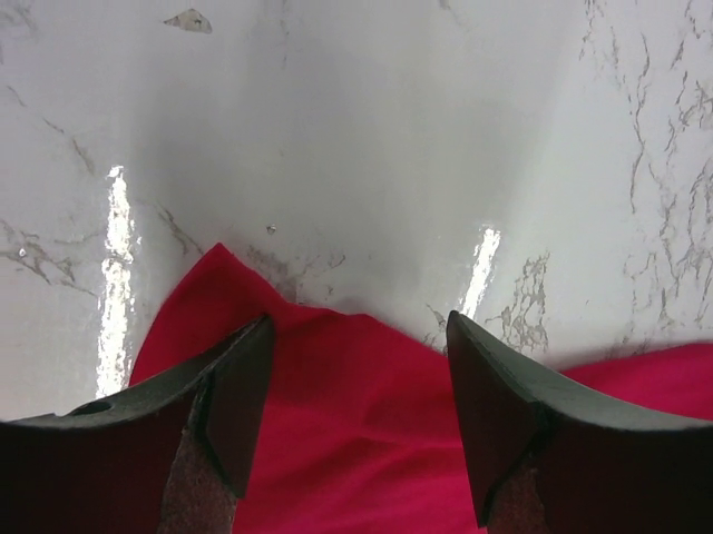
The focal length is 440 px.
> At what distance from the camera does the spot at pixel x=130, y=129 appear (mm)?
~122mm
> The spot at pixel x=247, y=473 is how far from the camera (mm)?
~119mm
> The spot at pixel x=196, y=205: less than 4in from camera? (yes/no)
No
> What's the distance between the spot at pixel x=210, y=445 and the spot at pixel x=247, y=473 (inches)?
~1.4in
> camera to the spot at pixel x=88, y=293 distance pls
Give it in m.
~0.132m
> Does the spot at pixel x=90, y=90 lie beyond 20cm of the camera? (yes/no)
No
